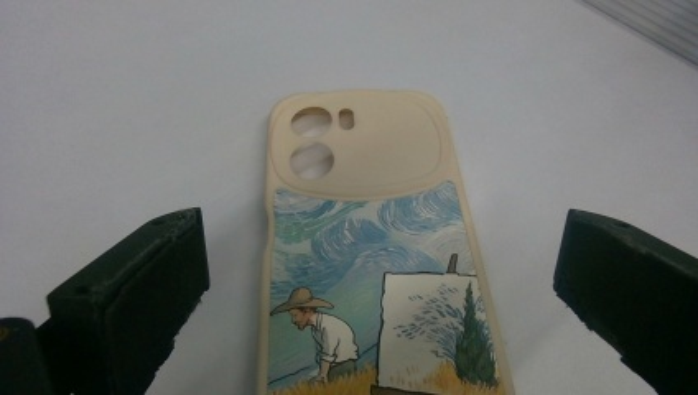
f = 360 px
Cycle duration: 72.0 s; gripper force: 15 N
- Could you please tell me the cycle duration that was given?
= The cycle duration given is 72.0 s.
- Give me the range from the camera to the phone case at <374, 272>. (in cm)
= 13
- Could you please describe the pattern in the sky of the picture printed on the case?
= The sky has swirling, brushstroke-like patterns in blue, green and white.
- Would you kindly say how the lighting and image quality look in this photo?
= Rather dim and slightly soft.
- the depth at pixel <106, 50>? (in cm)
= 20
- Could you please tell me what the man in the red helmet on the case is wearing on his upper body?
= A white shirt, but he wears a straw-coloured hat, not a red helmet.
